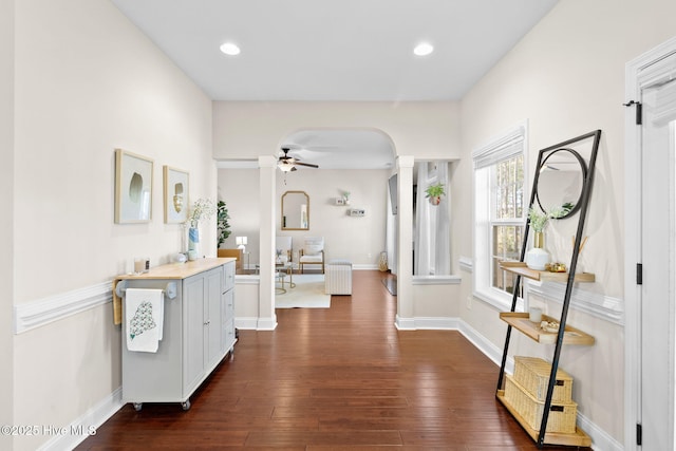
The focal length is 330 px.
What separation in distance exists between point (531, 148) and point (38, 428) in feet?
12.2

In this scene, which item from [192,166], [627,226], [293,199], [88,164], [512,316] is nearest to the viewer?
[627,226]

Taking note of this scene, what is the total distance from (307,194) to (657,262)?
313 inches

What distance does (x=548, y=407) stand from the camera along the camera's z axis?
1921 mm

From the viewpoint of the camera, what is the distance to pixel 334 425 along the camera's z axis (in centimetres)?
221

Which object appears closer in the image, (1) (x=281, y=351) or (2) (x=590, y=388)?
(2) (x=590, y=388)

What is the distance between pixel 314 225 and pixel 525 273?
7.18m

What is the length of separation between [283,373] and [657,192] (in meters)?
2.89

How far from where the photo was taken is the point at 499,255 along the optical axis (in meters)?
3.46

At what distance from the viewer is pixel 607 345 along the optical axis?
6.18ft

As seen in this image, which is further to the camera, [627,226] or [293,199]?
[293,199]

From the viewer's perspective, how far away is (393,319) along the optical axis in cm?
458

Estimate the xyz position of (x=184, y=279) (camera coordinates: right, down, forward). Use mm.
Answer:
(-1114, 390, 2367)

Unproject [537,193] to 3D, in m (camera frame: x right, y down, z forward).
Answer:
(1.53, -0.24, 2.51)

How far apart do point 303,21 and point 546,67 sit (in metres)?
1.88

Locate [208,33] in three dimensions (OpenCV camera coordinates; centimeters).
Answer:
(-106, -157, 268)

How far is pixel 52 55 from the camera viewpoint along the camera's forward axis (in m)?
1.83

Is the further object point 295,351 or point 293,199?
point 293,199

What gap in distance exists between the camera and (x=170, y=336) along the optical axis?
2328mm

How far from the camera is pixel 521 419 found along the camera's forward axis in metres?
2.17

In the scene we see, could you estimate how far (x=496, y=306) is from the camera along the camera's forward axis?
3.20 m

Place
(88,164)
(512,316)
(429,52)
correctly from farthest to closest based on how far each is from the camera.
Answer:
1. (429,52)
2. (512,316)
3. (88,164)

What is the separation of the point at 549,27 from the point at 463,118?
5.39ft
